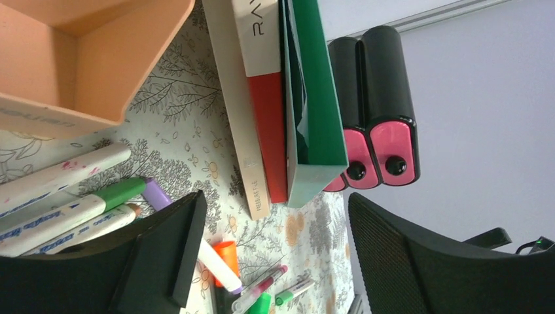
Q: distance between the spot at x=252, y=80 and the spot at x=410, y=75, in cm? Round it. 73
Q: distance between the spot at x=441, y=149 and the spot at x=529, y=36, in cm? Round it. 32
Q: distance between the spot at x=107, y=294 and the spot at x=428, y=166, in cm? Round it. 81
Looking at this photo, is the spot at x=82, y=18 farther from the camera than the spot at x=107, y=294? yes
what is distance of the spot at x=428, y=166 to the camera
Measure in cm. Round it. 74
